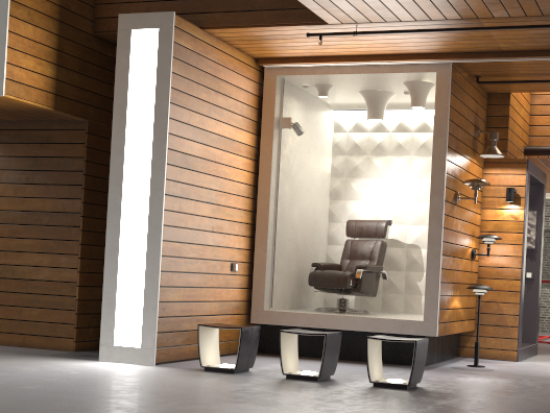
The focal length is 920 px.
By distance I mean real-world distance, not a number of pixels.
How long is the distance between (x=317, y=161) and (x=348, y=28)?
277 centimetres

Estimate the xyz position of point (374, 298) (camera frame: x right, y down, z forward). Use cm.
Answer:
(117, 109, 1087)

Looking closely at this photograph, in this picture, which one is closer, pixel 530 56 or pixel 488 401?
pixel 488 401

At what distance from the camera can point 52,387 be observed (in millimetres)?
6401

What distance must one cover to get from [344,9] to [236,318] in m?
3.40

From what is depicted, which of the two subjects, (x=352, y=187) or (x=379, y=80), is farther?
(x=352, y=187)

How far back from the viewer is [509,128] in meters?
10.5

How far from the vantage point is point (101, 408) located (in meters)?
5.54

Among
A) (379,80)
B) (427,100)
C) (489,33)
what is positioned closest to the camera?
(489,33)

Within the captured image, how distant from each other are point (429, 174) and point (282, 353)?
3.98 metres

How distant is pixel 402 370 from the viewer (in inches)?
337

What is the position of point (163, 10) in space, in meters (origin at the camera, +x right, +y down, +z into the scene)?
(-1.03, -1.82, 8.95)

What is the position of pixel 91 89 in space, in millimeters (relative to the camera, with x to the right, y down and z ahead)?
(-1747, -1118, 9239)

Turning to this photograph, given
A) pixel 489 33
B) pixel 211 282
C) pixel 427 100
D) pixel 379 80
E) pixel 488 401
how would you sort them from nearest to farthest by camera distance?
pixel 488 401 → pixel 489 33 → pixel 211 282 → pixel 379 80 → pixel 427 100

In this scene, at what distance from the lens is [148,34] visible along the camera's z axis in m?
8.41

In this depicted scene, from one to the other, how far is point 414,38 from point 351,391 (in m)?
3.42

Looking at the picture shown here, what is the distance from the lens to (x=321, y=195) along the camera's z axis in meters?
11.0

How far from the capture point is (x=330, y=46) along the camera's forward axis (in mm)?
9002

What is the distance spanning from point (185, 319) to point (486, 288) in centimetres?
307

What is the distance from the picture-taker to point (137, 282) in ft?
27.0

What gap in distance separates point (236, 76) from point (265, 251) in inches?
71.1

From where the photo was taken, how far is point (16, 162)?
951 centimetres

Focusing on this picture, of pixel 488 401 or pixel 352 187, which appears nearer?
pixel 488 401
